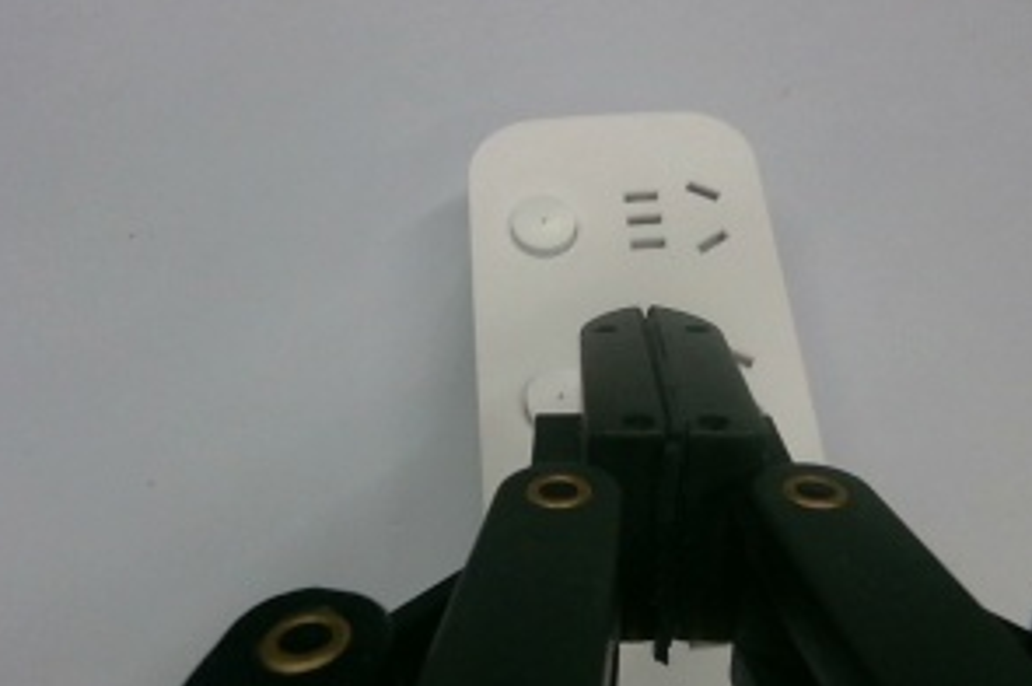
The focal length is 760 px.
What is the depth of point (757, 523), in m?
0.076
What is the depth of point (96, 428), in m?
0.187
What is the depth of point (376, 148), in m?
0.224
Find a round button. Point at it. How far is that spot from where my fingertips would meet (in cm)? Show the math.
Where the fingertips would meet: at (659, 423), depth ≈ 11.2 cm
Round button: at (543, 222), depth ≈ 17.4 cm
Forward = object depth - fingertip depth = 17.4 - 11.2 = 6.2 cm
Right of the fingertips ≈ -2.1 cm
Down from the fingertips ≈ -4.5 cm
Straight-line distance = √(forward² + right² + down²) = √(6.2² + (-2.1)² + (-4.5)²) = 7.9 cm
